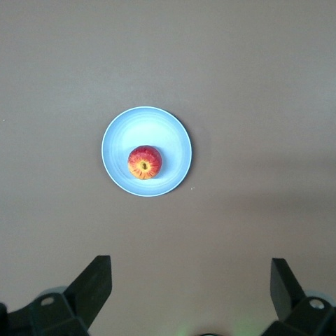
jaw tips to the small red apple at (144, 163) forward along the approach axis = 0.401 metres
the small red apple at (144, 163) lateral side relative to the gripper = left
